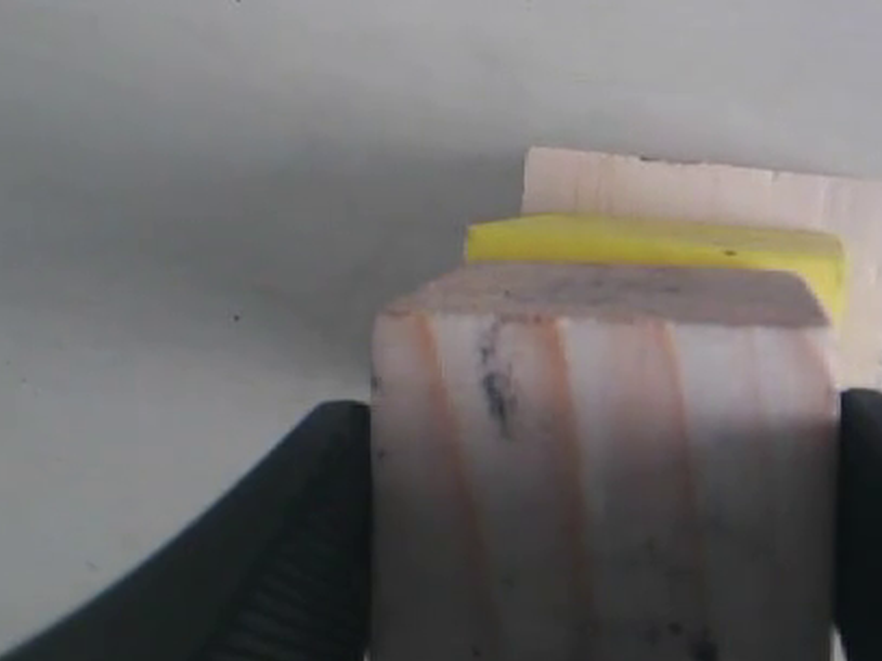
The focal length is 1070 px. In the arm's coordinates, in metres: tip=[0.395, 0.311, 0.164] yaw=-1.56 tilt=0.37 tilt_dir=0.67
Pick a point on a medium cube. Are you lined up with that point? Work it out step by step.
Medium cube: pixel (607, 503)
Where the gripper would land: (599, 480)
Offset right in the image ~ 0.003 m
Offset up in the image ~ 0.001 m
Image right, in the arm's axes = (cos(yaw), sin(yaw)) = (cos(-1.56), sin(-1.56)) = (0.011, -1.000)
Image up, in the arm's axes = (-sin(yaw), cos(yaw)) = (1.000, 0.011)
Move = offset right * image right + offset up * image up = 0.003 * (0.011, -1.000) + 0.001 * (1.000, 0.011) = (0.001, -0.003) m
Goal = tip + move = (0.395, 0.311) + (0.001, -0.003) = (0.396, 0.308) m
Length of the move = sqrt(0.001**2 + (-0.003)**2) = 0.003 m
Lined up (within 0.02 m)? 0.003 < 0.02, so yes
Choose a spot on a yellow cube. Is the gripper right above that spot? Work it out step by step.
Yellow cube: pixel (655, 245)
Where the gripper would land: (599, 480)
Offset right in the image ~ -0.002 m
Offset up in the image ~ 0.020 m
Image right, in the arm's axes = (cos(yaw), sin(yaw)) = (cos(-1.56), sin(-1.56)) = (0.011, -1.000)
Image up, in the arm's axes = (-sin(yaw), cos(yaw)) = (1.000, 0.011)
Move = offset right * image right + offset up * image up = -0.002 * (0.011, -1.000) + 0.020 * (1.000, 0.011) = (0.020, 0.002) m
Goal = tip + move = (0.395, 0.311) + (0.020, 0.002) = (0.415, 0.313) m
Length of the move = sqrt(0.020**2 + 0.002**2) = 0.02010 m
Lined up (within 0.02 m)? 0.02010 >= 0.02, so no
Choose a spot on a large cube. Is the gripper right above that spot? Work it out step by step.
Large cube: pixel (874, 267)
Where the gripper would land: (599, 480)
Offset right in the image ~ 0.035 m
Offset up in the image ~ 0.012 m
Image right, in the arm's axes = (cos(yaw), sin(yaw)) = (cos(-1.56), sin(-1.56)) = (0.011, -1.000)
Image up, in the arm's axes = (-sin(yaw), cos(yaw)) = (1.000, 0.011)
Move = offset right * image right + offset up * image up = 0.035 * (0.011, -1.000) + 0.012 * (1.000, 0.011) = (0.012, -0.035) m
Goal = tip + move = (0.395, 0.311) + (0.012, -0.035) = (0.407, 0.276) m
Length of the move = sqrt(0.012**2 + (-0.035)**2) = 0.037 m
Lined up (within 0.02 m)? 0.037 >= 0.02, so no
